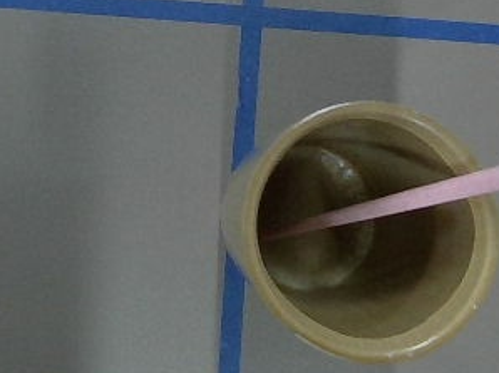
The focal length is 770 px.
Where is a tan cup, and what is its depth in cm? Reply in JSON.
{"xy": [385, 290], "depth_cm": 30.9}
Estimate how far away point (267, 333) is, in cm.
36.6
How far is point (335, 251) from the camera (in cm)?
36.3
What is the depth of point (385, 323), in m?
0.26
